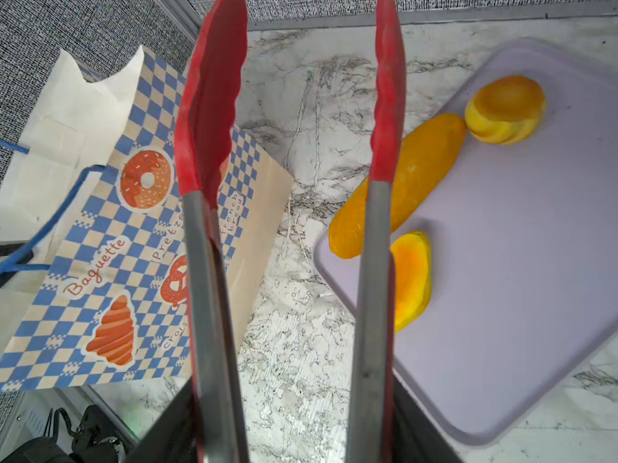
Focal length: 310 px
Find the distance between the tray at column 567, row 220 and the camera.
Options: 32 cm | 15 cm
32 cm
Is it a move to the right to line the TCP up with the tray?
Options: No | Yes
Yes
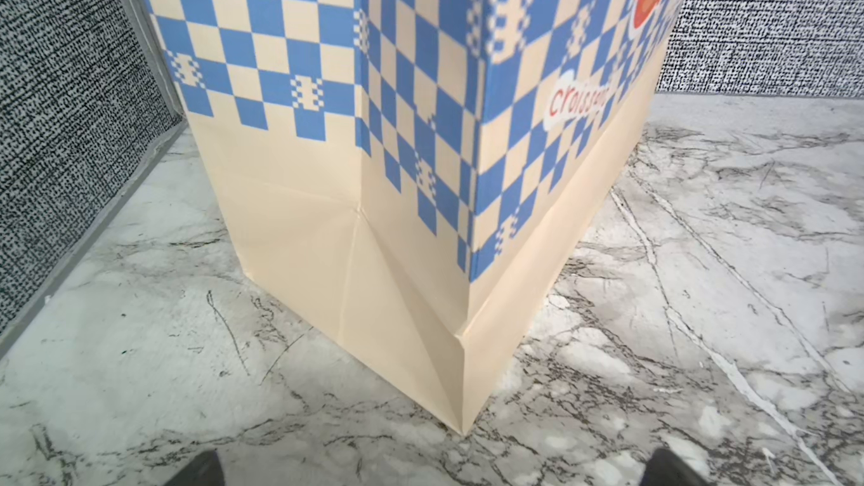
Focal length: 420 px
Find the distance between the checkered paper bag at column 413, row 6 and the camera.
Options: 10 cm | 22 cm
10 cm
